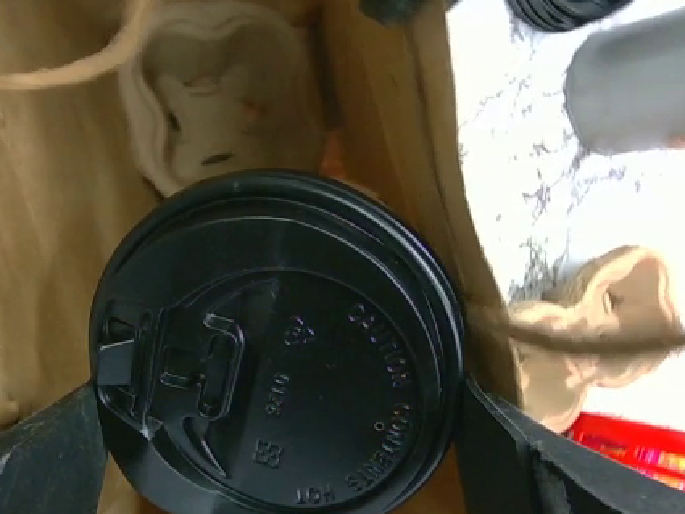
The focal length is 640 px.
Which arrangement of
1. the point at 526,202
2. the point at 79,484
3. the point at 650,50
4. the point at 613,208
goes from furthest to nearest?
the point at 613,208
the point at 526,202
the point at 650,50
the point at 79,484

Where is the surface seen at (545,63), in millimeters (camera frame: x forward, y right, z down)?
(531, 162, -154)

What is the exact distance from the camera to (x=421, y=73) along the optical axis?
13.4 cm

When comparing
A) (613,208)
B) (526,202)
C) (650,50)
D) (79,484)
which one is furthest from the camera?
(613,208)

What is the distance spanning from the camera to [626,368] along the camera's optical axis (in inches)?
20.36

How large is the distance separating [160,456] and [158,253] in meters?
0.046

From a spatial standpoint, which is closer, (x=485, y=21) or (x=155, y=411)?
(x=155, y=411)

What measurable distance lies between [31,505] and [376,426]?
6.9 centimetres

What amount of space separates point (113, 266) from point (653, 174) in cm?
57.5

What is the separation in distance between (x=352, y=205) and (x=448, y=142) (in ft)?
0.077

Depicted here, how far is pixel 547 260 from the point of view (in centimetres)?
54.4

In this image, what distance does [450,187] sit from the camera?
5.30 inches

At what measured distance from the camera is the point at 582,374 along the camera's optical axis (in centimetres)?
49.8

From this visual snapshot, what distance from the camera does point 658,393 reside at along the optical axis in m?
0.622

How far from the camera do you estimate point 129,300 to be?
129 millimetres

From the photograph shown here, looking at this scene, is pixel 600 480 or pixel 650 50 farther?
pixel 650 50

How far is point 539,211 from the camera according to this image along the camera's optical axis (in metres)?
0.538

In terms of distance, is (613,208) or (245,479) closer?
(245,479)

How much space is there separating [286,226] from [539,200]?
1.470 ft

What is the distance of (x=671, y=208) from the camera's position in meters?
0.611

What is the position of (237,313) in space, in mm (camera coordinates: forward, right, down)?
(131, -22, 12)

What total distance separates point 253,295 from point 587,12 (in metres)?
0.448

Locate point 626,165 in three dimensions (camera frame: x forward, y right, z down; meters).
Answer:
(0.579, 0.250, -0.080)
